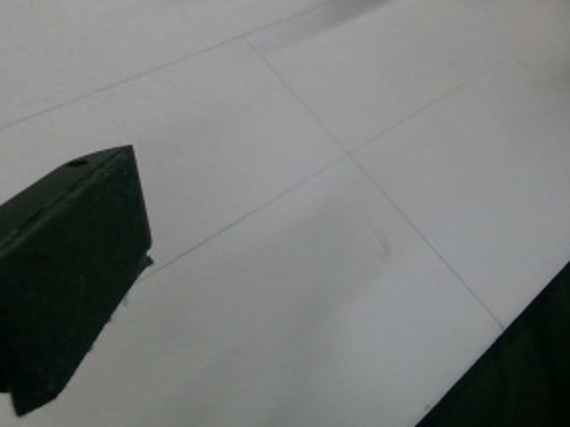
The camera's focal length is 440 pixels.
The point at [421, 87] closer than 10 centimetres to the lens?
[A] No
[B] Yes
[A]

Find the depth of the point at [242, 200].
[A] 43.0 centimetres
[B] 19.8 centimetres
[B]

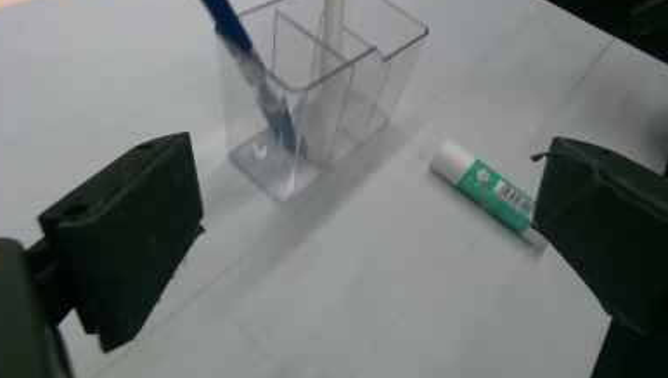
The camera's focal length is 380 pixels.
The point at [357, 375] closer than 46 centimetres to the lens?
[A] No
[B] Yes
[B]

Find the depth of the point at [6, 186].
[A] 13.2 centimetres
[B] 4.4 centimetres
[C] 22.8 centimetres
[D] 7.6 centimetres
[C]

